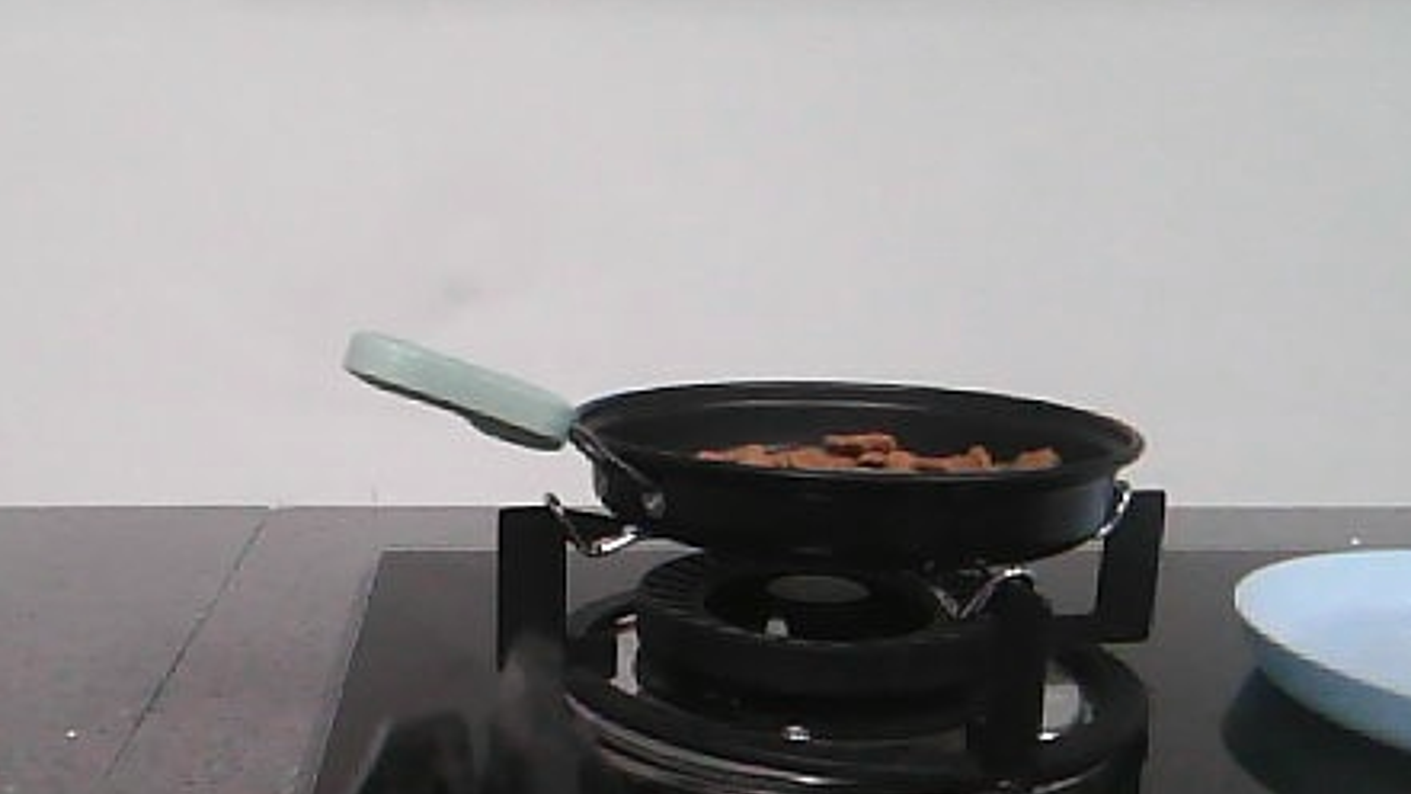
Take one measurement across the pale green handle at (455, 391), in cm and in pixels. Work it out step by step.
True size ≈ 6.3 cm
Edge pixels: (347, 355), (572, 430)
Size in the image = sqrt((572 - 347)^2 + (430 - 355)^2) = 237 px
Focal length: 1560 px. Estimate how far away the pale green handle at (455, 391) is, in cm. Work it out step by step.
Depth = focal length * true size / size in the image = 1560 * 6.3 / 237 = 41.5 cm
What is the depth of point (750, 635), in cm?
44.2
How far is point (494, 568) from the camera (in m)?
0.642
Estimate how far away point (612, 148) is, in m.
0.715
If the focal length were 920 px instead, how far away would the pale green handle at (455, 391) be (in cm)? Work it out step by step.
Depth = focal length * true size / size in the image = 920 * 6.3 / 237 = 24.5 cm
